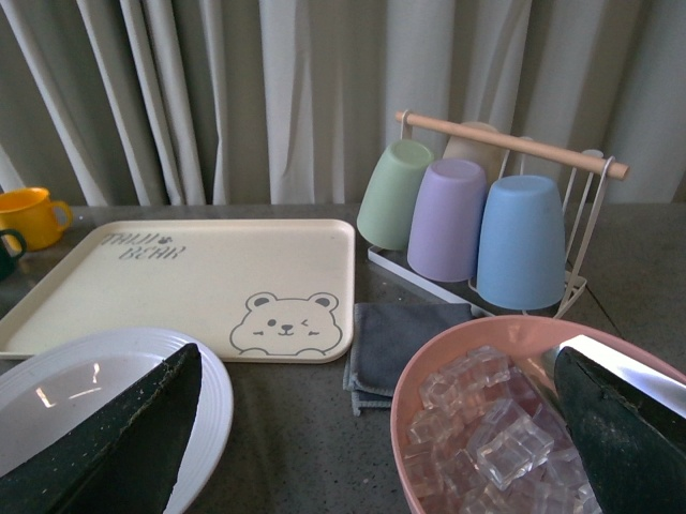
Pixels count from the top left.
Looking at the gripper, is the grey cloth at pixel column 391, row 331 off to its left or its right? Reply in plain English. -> With respect to the fingers, the grey cloth at pixel column 391, row 331 is located on the right.
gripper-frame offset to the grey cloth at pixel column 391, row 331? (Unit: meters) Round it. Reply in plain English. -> The fingertips will meet the grey cloth at pixel column 391, row 331 after a gripper-frame move of 0.04 m right, 0.20 m down and 0.26 m forward.
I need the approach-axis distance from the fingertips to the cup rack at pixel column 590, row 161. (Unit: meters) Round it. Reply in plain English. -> The gripper's remaining advance to be level with the cup rack at pixel column 590, row 161 is 0.29 m.
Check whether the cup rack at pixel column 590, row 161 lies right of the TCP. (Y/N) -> Y
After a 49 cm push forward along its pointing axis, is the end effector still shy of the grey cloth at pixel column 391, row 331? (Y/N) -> N
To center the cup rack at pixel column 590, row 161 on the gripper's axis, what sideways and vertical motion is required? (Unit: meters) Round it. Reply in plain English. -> The alignment correction needed for the cup rack at pixel column 590, row 161 in the end effector's frame is 0.21 m right and 0.04 m down.
